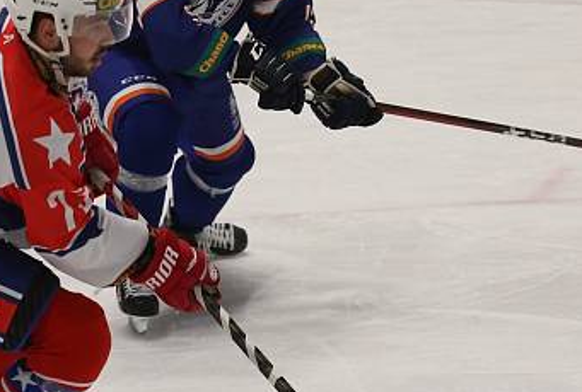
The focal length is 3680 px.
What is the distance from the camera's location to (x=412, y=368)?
21.7 ft

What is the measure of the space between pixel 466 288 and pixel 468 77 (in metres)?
3.47

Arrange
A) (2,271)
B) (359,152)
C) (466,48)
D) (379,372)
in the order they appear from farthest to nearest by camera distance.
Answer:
(466,48), (359,152), (379,372), (2,271)

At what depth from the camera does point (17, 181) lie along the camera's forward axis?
4.88 meters

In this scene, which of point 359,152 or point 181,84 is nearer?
point 181,84

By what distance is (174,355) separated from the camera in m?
6.87

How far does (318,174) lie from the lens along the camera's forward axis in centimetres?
914

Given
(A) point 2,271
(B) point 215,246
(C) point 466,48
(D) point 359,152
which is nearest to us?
(A) point 2,271

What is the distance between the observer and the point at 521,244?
312 inches

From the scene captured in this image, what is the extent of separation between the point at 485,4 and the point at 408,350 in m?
6.12

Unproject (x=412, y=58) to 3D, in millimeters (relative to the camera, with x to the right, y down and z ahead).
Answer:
(375, -426, 11446)

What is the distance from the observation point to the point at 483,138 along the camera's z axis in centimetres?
960

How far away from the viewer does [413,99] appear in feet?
34.4

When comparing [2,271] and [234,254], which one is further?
[234,254]

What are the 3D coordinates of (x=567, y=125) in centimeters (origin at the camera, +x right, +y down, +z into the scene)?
(73, -19, 972)

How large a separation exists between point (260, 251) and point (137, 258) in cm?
291

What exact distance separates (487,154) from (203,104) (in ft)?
6.83

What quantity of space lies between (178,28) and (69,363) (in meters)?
1.93

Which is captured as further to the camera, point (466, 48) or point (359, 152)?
point (466, 48)

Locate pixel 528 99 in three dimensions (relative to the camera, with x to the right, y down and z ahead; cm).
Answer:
(66, -27, 1028)

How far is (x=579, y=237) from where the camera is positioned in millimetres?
7974

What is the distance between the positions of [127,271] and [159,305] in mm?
2078

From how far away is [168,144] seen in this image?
720 cm
